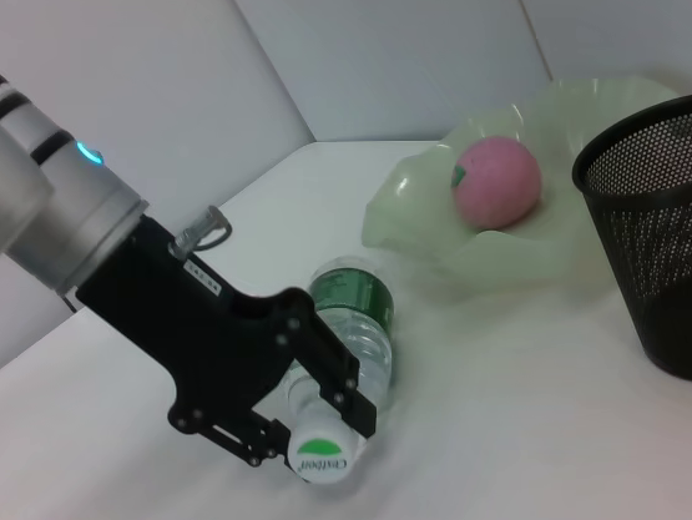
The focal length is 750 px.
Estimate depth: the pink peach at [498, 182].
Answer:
Approximately 51.7 cm
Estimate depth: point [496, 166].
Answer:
Approximately 51.9 cm
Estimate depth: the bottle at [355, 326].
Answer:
Approximately 42.2 cm
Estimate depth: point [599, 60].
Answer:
Approximately 56.0 cm
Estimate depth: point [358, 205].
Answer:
Approximately 72.4 cm
